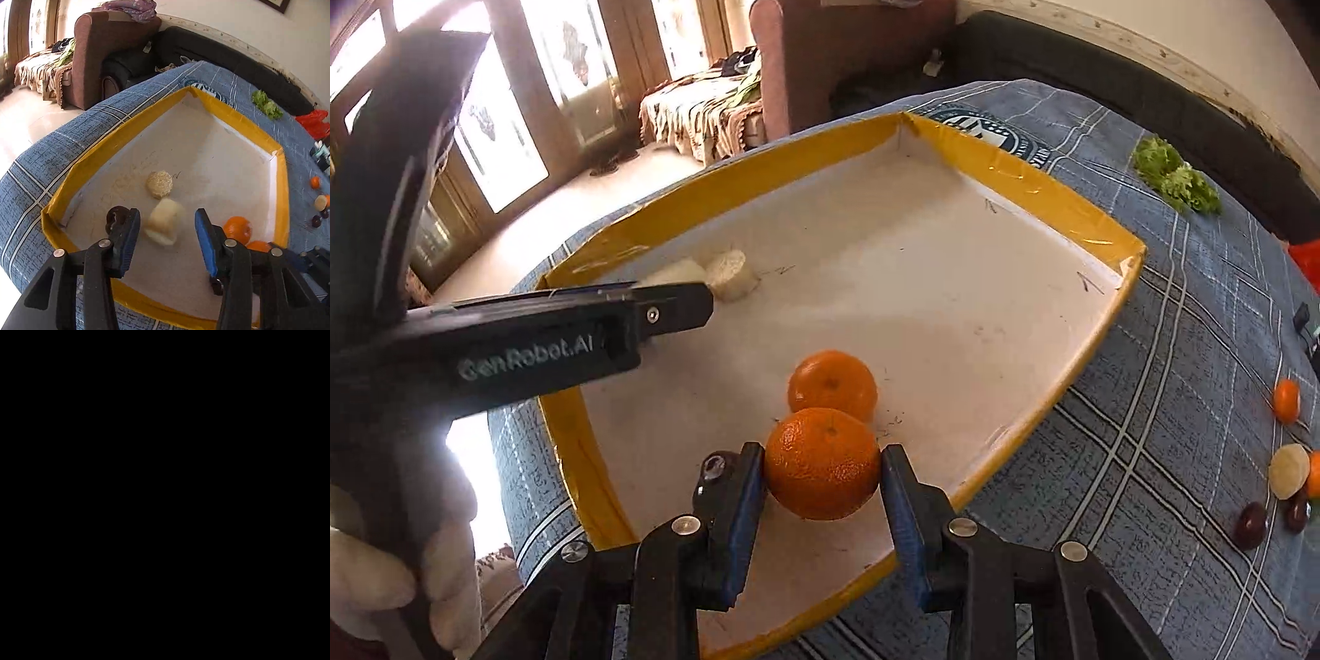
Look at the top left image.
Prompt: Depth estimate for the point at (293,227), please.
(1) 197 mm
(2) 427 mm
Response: (1) 197 mm

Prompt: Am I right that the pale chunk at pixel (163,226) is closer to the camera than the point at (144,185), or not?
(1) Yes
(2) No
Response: (1) Yes

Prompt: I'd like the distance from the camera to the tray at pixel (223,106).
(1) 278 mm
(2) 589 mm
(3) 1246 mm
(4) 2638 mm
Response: (1) 278 mm

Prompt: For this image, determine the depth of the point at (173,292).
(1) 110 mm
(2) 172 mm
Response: (1) 110 mm

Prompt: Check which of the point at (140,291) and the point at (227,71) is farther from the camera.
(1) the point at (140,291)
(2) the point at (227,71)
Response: (2) the point at (227,71)

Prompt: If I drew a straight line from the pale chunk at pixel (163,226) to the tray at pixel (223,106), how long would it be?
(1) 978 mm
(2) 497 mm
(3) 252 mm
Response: (3) 252 mm

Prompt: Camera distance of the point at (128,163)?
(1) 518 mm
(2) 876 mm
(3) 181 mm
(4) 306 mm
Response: (3) 181 mm

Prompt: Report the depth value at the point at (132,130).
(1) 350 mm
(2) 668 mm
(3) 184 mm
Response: (3) 184 mm

